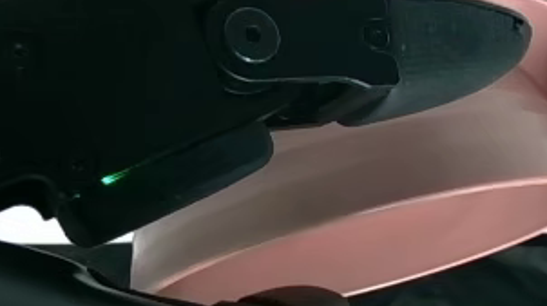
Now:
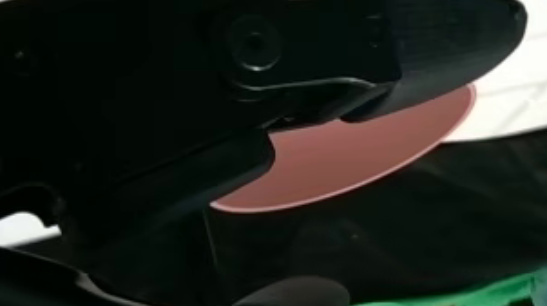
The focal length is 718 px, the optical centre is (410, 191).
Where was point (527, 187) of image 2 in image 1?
out of view
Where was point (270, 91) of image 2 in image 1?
on the gripper
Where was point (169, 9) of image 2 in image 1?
on the gripper
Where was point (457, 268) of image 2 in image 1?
out of view
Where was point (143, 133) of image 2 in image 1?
on the gripper
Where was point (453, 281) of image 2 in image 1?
out of view
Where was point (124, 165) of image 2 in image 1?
on the gripper
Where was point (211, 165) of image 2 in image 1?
on the gripper
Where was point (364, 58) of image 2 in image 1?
on the gripper
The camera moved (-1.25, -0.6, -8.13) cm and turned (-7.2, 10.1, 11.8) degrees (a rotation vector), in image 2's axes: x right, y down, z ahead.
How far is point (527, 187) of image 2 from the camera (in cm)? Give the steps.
In image 1: out of view, so can't triangulate
Depth ≈ 105.6 cm
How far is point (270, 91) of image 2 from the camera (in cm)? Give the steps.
In image 1: it moves with the camera, so can't triangulate
Depth ≈ 9.0 cm
